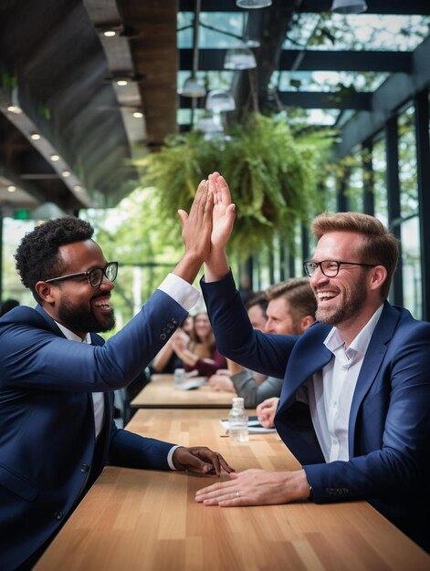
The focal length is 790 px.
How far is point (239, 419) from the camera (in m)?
3.306
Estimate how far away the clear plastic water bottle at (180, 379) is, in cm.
631.6
